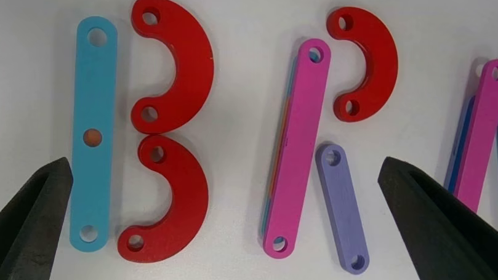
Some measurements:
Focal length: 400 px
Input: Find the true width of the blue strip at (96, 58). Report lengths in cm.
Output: about 2.0 cm
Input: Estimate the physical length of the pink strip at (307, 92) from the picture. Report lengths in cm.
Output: about 13.1 cm
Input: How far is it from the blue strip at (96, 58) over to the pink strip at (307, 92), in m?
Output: about 0.120 m
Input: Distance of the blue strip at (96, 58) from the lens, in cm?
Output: about 19.9 cm
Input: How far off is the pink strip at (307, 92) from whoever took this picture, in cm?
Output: about 23.1 cm
